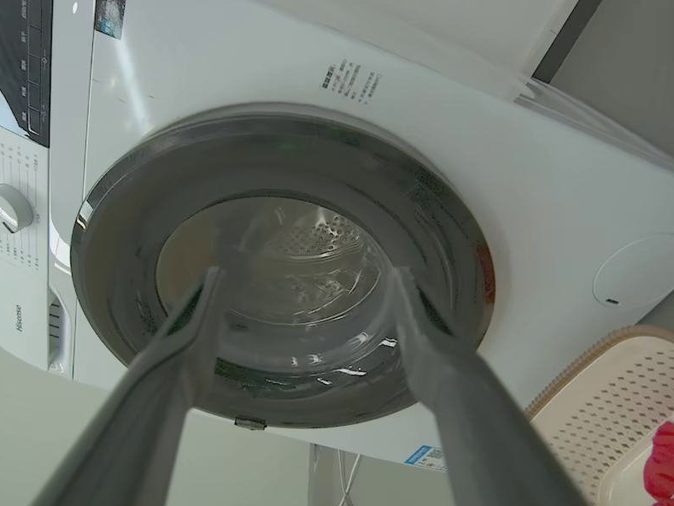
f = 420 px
Prompt: Which is nearer to the camera, would you say: pixel (374, 448) or the door at (272, 150)? Answer in a sentence.
Response: The door at (272, 150) is in front.

Prompt: Can you tell how far pixel (639, 481) is from the camera in cm? Answer in a sentence.
Response: It's 52.9 centimeters away.

Prompt: Work out how far pixel (231, 231) is from the camera's viewpoint. Give it in cm. Answer in a sentence.
Response: Its depth is about 52.2 centimeters.

